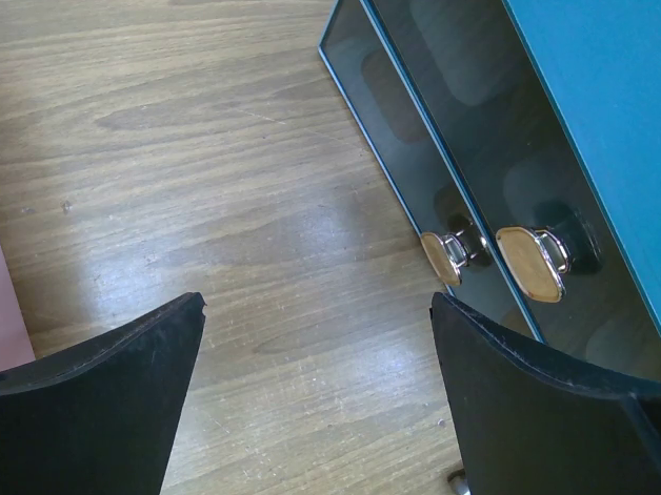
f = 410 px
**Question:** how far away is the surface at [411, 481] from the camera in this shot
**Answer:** 11.9 inches.

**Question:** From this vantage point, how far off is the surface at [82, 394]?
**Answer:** 3.1 inches.

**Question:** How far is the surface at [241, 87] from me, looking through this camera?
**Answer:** 10.8 inches.

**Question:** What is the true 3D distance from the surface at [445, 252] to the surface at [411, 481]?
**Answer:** 7.1 inches.

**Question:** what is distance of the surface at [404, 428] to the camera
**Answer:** 11.9 inches.

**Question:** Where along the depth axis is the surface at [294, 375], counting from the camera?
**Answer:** 11.1 inches.

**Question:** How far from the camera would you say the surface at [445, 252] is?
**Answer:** 9.8 inches.

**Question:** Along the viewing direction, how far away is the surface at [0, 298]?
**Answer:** 8.6 inches.

